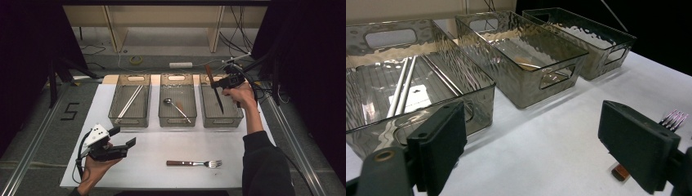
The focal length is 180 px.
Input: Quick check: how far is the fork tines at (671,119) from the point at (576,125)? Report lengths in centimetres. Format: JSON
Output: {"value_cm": 19.1}
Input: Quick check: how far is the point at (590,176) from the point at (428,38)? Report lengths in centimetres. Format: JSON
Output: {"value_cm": 39.8}
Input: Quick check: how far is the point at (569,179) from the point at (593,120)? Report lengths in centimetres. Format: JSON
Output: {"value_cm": 12.2}
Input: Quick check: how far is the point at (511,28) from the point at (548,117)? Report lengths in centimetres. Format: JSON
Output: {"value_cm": 30.3}
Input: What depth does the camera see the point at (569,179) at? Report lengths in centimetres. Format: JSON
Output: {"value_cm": 21.5}
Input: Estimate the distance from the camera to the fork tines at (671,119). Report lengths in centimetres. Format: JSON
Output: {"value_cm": 32.2}
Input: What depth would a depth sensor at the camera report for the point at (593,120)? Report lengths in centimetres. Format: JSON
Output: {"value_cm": 29.9}
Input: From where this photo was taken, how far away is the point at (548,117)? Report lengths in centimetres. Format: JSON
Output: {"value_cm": 29.2}
